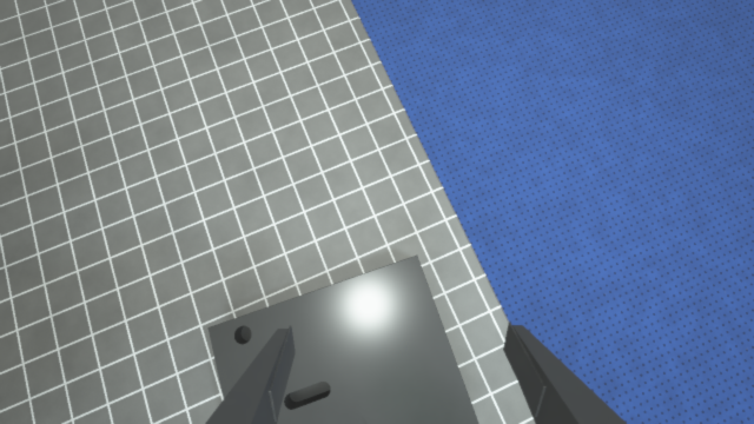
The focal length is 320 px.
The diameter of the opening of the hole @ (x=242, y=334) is 1.6 centimeters.
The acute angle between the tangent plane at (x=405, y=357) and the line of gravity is 90°.
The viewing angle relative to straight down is 12°.
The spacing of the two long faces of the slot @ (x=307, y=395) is 1.4 centimeters.
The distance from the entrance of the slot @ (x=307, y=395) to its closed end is 1.8 centimeters.
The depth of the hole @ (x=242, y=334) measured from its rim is 1.5 centimeters.
